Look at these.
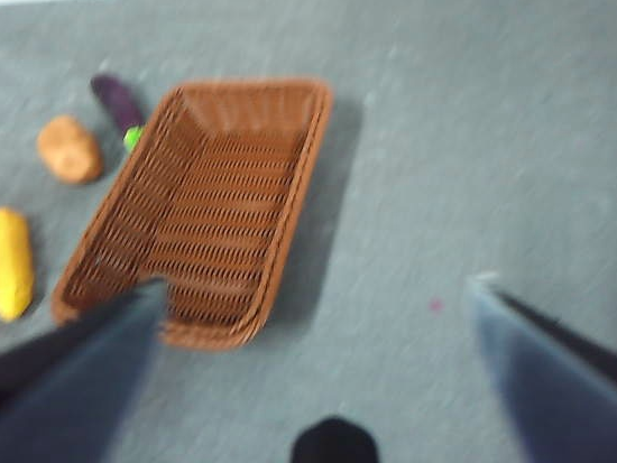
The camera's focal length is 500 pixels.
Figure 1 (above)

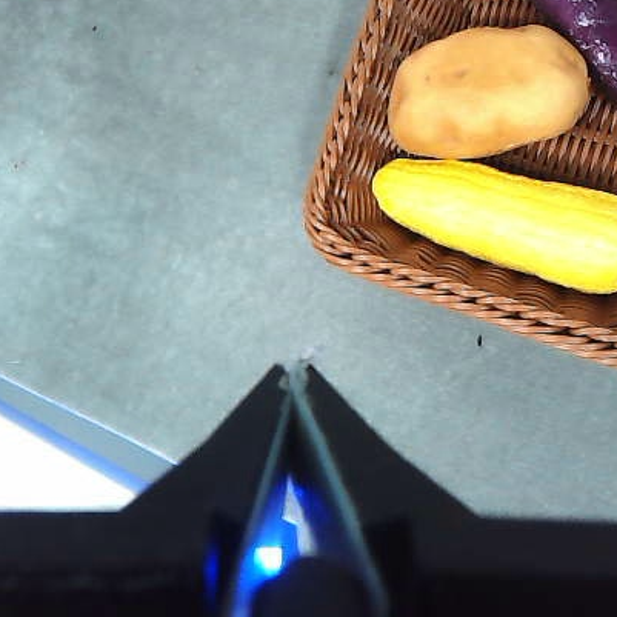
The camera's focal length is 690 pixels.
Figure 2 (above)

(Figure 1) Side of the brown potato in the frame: left.
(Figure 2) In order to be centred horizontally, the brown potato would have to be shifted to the left.
